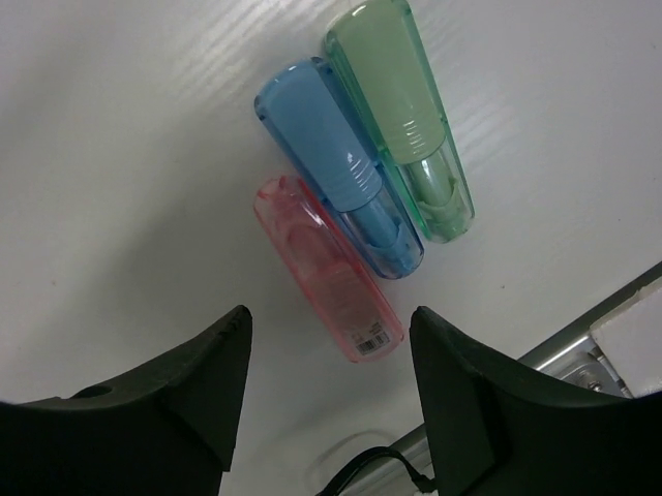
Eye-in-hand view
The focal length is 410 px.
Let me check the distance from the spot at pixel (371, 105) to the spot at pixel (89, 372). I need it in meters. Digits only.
0.154

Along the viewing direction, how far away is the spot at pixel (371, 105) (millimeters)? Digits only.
122

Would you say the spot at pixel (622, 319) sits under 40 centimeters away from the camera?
Yes.

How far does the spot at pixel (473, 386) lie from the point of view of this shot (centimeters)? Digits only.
8.1

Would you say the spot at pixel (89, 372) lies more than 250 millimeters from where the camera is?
No.

